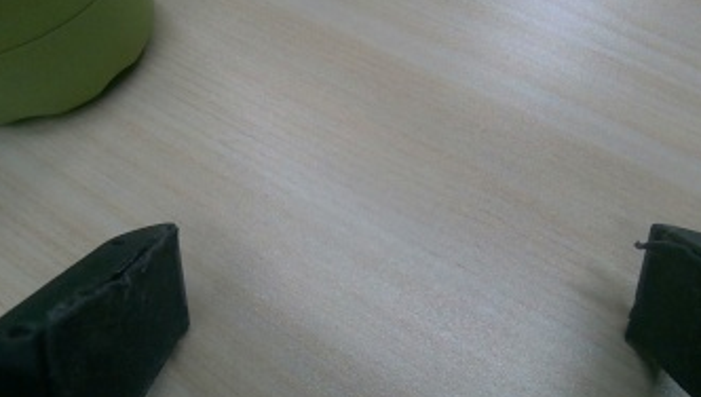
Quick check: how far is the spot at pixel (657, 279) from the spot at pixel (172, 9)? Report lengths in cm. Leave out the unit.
14.5
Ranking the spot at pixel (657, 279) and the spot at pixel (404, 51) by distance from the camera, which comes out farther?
spot at pixel (404, 51)
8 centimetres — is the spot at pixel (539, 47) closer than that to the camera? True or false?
false
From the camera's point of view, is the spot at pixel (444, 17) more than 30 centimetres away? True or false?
false
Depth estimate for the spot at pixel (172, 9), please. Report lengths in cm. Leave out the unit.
14.3
